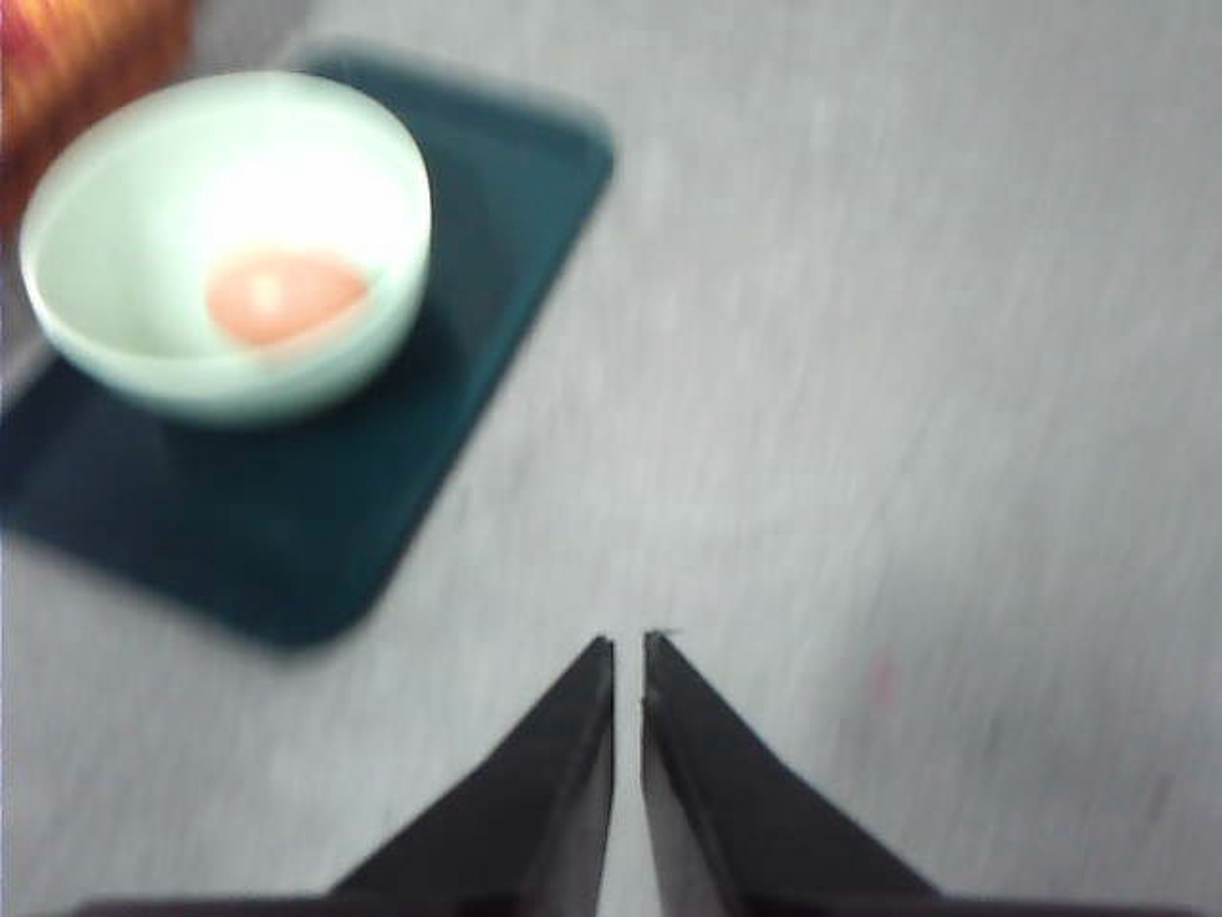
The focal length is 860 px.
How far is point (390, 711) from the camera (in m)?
0.28
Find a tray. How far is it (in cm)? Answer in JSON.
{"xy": [285, 516], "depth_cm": 30.9}
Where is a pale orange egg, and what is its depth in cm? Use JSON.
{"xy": [285, 295], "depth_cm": 32.5}
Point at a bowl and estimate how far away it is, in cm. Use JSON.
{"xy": [115, 308], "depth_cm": 31.1}
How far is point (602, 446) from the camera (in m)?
0.33
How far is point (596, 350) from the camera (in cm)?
35.7
